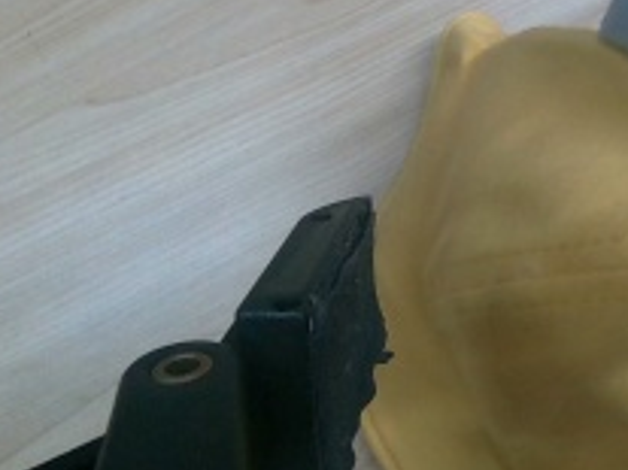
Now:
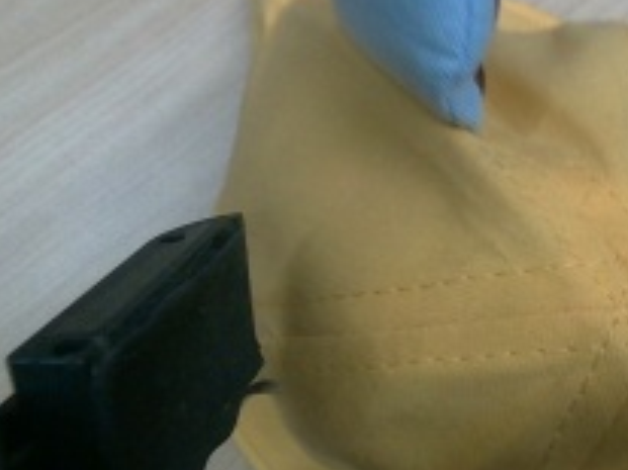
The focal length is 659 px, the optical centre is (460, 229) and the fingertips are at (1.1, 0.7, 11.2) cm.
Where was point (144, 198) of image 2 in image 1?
[310, 199]
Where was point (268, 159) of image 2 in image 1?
[512, 147]
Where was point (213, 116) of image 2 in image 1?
[383, 138]
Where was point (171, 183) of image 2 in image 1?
[337, 189]
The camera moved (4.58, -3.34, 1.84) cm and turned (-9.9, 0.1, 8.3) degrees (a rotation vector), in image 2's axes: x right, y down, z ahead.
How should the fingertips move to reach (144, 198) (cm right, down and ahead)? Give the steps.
Same point in image 1: (310, 199)
Lens distortion: small
With the camera's turn undone = (310, 199) rotated by (9.9, -0.1, -8.3) degrees = (295, 106)
Shift in x = 295 - 144 = 151 px
Pixels from centre = 295 - 460 = -165 px
Depth = (focal length * move right - pixels from centre * move ahead) / shift = (659 * 4.58 - (-165) * 1.84) / 151 = (3018.22 - (-303.6)) / 151 = 3321.82 / 151 = 22.0 cm
Right of the camera = (x - centre x) * depth / focal length = (144 - 460) * 22.0 / 659 = -10.5 cm
Down from the camera = (y - centre y) * depth / focal length = (198 - 229) * 22.0 / 659 = -1.0 cm
Offset = (right, down, depth) - fingertips = (-10.5, -1.0, 22.0) - (1.1, 0.7, 11.2) = (-11.6, -1.7, 10.8) cm
Would closing now pinch that exact spot? no
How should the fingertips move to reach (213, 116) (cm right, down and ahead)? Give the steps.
Same point in image 1: (383, 138)
Lens distortion: small
With the camera's turn undone = (383, 138) rotated by (9.9, -0.1, -8.3) degrees = (358, 31)
Shift in x = 358 - 213 = 145 px
Pixels from centre = 358 - 460 = -102 px
Depth = (focal length * move right - pixels from centre * move ahead) / shift = (659 * 4.58 - (-102) * 1.84) / 145 = (3018.22 - (-187.68)) / 145 = 3205.9 / 145 = 22.1 cm
Right of the camera = (x - centre x) * depth / focal length = (213 - 460) * 22.1 / 659 = -8.3 cm
Down from the camera = (y - centre y) * depth / focal length = (116 - 229) * 22.1 / 659 = -3.8 cm
Offset = (right, down, depth) - fingertips = (-8.3, -3.8, 22.1) - (1.1, 0.7, 11.2) = (-9.4, -4.5, 10.9) cm
Would closing now pinch that exact spot? no
